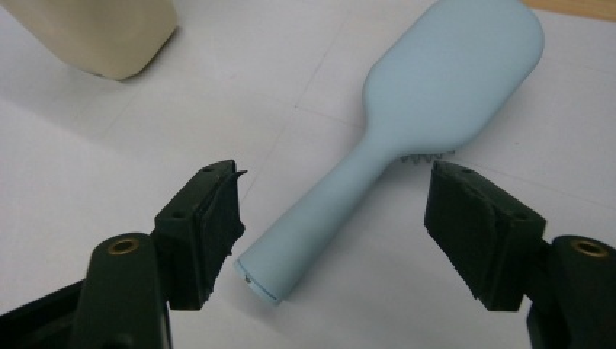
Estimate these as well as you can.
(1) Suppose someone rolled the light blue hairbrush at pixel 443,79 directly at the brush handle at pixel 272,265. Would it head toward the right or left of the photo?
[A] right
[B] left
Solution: B
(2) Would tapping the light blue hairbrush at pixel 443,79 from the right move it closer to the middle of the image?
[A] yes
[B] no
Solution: A
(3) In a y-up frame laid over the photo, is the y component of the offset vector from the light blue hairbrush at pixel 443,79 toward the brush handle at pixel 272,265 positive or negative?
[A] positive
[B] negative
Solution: B
